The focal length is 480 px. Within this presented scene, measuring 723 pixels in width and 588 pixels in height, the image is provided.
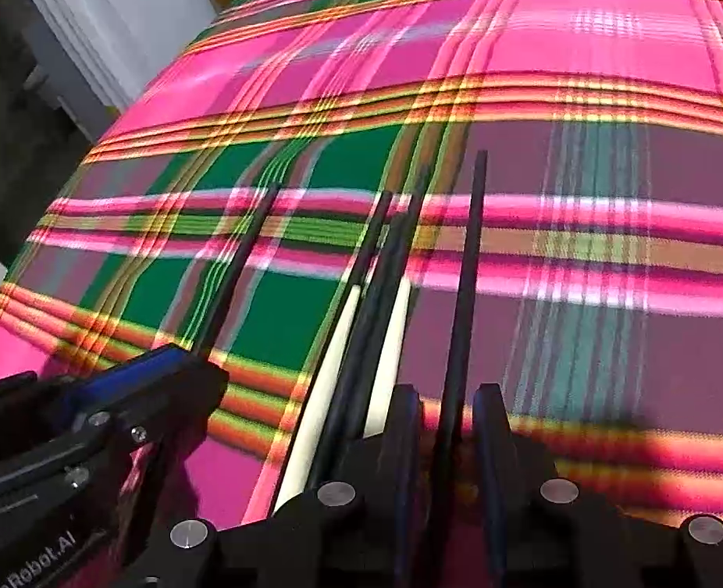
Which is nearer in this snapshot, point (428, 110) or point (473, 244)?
point (473, 244)

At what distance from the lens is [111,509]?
3.82 inches

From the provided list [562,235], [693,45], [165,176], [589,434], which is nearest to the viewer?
[589,434]

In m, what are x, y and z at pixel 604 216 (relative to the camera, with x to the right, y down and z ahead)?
(0.077, -0.025, 0.138)

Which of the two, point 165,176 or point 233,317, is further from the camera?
point 165,176

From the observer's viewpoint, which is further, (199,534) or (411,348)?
(411,348)

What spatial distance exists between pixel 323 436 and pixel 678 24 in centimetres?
24.7

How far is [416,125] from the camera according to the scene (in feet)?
0.638

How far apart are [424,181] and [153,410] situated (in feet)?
0.406

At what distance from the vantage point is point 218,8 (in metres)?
1.175

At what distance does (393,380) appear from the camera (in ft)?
0.452

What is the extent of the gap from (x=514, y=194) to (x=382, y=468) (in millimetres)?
108

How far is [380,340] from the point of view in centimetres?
14.7

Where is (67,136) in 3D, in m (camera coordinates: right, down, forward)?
(-1.818, -0.908, 2.405)

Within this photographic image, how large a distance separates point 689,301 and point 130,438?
0.545 ft

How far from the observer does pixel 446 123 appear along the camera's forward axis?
0.614 feet

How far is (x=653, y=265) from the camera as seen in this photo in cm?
12.3

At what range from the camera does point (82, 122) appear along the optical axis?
5.778 feet

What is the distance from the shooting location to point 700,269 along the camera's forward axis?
0.380 ft

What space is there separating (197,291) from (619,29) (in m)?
0.232

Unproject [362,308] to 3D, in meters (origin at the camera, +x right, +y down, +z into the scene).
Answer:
(0.000, 0.005, 0.156)

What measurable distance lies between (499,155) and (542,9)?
0.406 ft

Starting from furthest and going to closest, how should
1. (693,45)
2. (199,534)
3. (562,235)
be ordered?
(693,45) → (562,235) → (199,534)
